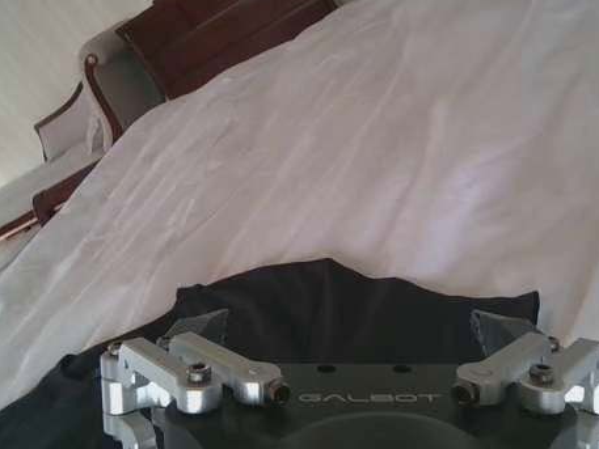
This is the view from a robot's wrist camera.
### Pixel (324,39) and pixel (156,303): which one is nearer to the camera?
pixel (156,303)

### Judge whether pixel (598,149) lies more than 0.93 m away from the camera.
no

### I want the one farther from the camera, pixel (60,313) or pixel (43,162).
pixel (43,162)

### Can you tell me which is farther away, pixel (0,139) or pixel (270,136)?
pixel (0,139)

